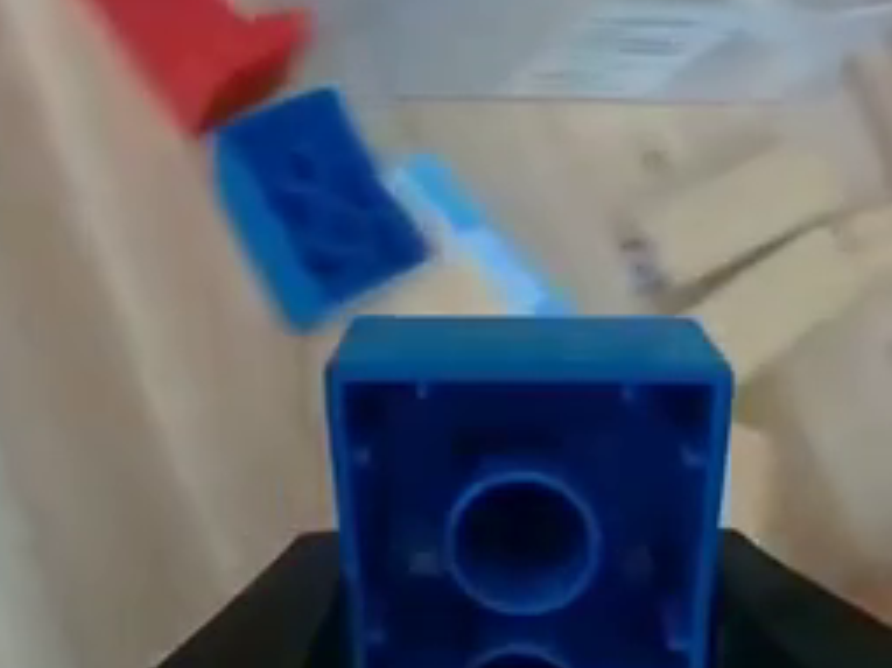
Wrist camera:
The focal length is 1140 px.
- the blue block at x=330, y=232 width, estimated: 0.036 meters.
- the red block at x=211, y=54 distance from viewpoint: 0.257 meters.
